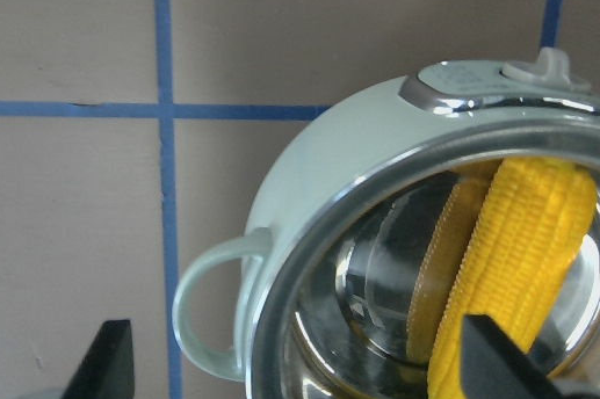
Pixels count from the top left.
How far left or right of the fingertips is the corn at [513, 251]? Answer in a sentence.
To be in line with the corn at [513, 251], the fingertips should slide 11.7cm right.
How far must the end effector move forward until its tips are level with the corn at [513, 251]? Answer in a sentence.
The forward offset of the corn at [513, 251] from the gripper's fingertips along the tool axis is 10.3cm.
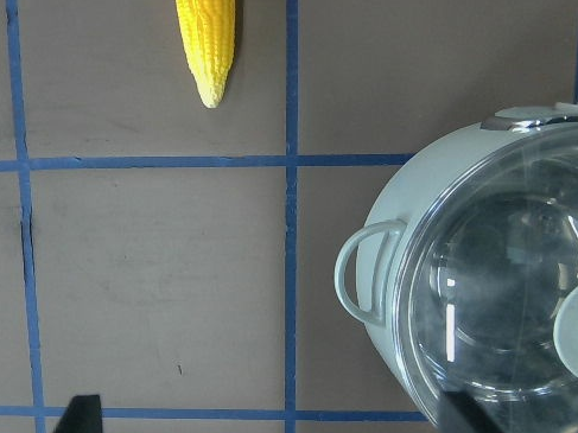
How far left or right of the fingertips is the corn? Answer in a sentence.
To be in line with the corn, the fingertips should slide 2.7cm left.
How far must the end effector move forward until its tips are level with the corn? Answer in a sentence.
The forward offset of the corn from the gripper's fingertips along the tool axis is 29.0cm.
